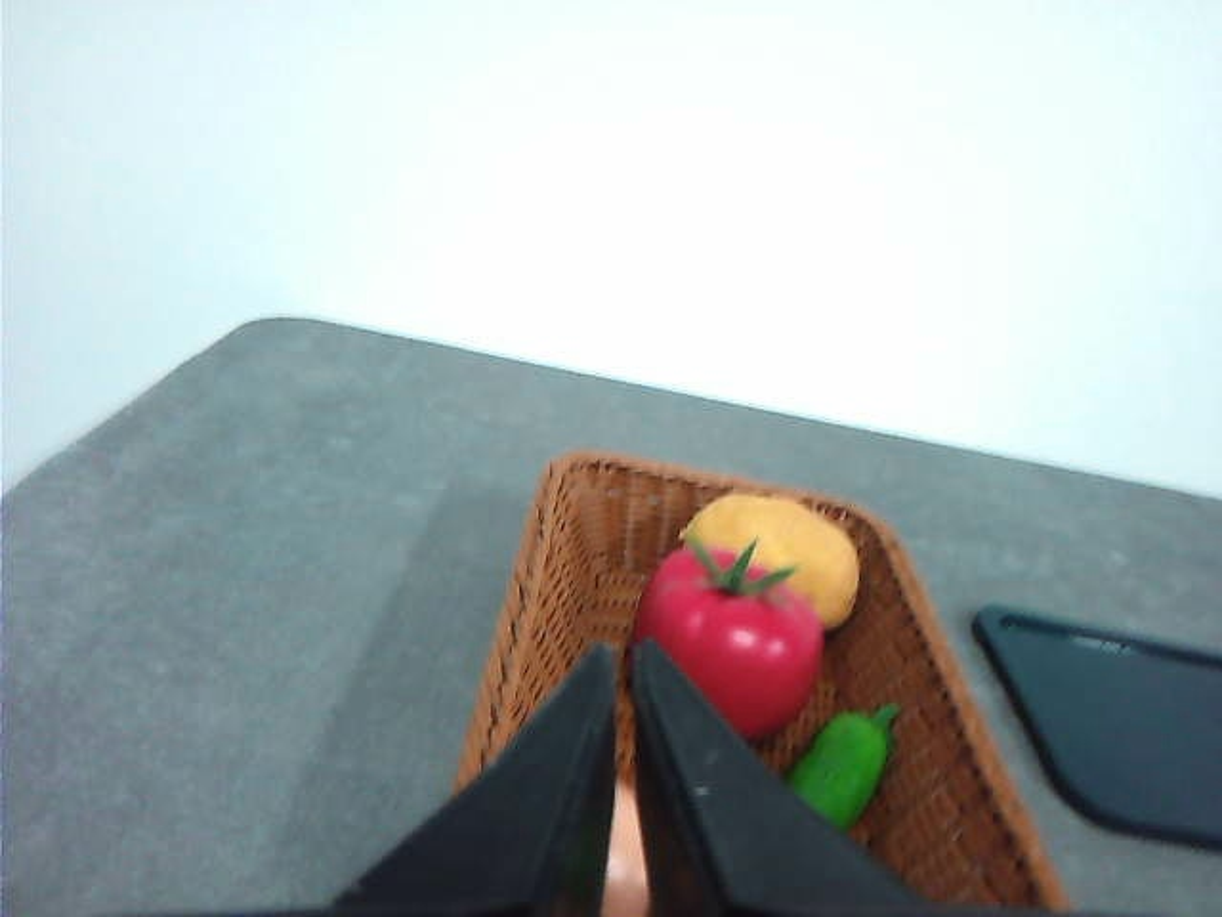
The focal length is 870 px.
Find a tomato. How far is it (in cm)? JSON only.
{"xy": [722, 616], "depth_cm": 34.6}
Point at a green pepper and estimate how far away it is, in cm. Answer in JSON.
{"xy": [837, 774], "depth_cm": 33.3}
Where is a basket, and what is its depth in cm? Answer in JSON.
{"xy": [948, 822], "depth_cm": 31.8}
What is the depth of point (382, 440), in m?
0.58
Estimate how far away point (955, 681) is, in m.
0.36
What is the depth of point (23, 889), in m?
0.27
